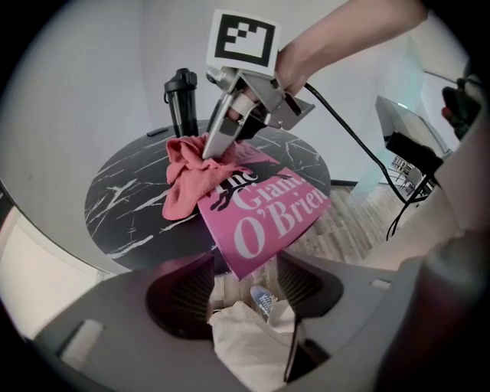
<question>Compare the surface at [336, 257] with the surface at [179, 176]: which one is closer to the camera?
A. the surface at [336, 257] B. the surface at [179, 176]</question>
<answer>B.</answer>
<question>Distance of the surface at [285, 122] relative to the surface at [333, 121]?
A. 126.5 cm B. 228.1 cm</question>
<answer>A.</answer>
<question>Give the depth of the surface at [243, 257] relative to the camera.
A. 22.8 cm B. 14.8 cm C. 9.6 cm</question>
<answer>C.</answer>
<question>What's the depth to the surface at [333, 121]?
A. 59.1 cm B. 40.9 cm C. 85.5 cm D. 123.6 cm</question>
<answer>C.</answer>
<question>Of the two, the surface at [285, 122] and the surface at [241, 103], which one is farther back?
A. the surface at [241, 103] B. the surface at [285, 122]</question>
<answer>B.</answer>
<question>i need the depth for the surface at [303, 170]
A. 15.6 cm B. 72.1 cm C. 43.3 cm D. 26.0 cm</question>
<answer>D.</answer>
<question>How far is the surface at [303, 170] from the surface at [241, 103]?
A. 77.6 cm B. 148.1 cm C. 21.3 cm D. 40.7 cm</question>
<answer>C.</answer>
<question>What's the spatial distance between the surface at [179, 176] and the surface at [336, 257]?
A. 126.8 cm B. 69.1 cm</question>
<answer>A.</answer>
